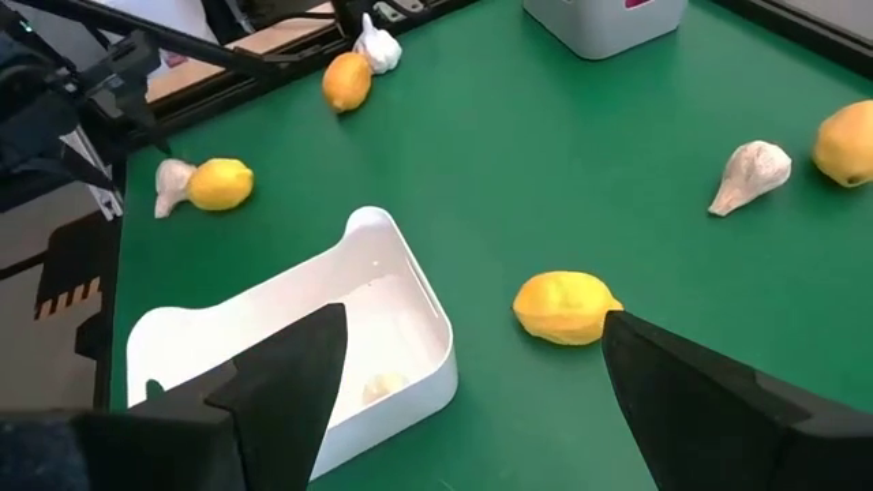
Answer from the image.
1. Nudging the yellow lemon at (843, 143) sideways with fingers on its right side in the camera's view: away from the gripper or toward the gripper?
toward the gripper
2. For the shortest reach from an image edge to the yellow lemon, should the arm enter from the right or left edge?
right
